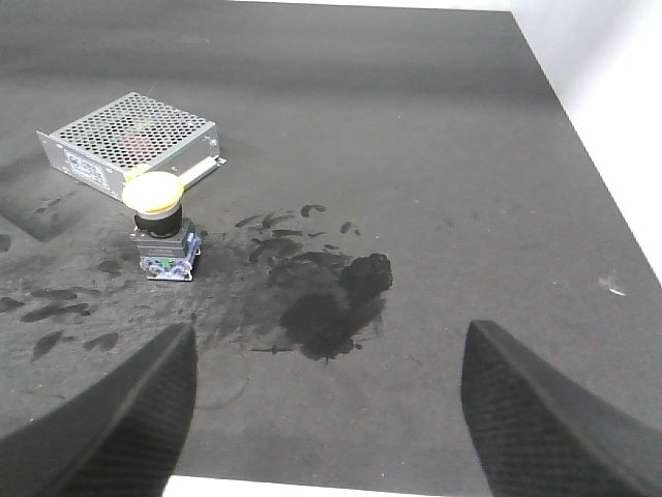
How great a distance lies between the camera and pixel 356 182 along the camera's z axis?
18.60 inches

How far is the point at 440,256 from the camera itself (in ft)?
1.320

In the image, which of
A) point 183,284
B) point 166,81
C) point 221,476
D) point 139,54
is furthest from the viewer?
point 139,54

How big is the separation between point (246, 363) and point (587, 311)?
23.8 cm

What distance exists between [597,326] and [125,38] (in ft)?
2.179

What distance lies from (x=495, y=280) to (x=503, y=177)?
13.5 centimetres

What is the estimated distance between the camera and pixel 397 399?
31.2 centimetres

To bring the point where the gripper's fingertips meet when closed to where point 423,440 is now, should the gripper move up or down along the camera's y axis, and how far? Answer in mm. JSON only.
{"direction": "down", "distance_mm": 89}

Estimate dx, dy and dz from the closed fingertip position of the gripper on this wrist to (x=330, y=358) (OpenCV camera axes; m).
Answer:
(0.000, 0.052, 0.211)

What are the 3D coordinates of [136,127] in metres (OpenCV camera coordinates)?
(-0.174, -0.093, 0.463)

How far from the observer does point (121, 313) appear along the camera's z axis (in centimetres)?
35.6

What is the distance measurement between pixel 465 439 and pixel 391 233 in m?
0.175

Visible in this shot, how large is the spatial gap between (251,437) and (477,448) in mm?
207

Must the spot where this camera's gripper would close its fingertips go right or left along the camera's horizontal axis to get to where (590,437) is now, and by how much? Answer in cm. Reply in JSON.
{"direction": "right", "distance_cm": 3.7}

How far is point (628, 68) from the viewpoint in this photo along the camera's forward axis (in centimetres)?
45.1

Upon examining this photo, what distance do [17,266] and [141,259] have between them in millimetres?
102

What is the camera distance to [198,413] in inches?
11.94

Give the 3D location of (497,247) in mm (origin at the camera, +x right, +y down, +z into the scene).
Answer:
(133, 13, 411)

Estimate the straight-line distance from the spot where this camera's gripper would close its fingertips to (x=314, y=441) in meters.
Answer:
0.193

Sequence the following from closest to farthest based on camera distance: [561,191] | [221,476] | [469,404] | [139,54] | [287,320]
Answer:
[469,404]
[221,476]
[287,320]
[561,191]
[139,54]

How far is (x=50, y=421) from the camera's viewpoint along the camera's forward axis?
77mm

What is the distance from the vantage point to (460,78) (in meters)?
0.635

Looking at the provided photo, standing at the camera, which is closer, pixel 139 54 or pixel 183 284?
pixel 183 284

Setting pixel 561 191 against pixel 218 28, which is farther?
pixel 218 28

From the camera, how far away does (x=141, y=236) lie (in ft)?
1.163

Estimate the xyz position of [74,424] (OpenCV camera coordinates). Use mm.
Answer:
(-37, 28, 76)

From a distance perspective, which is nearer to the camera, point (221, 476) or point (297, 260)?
point (221, 476)
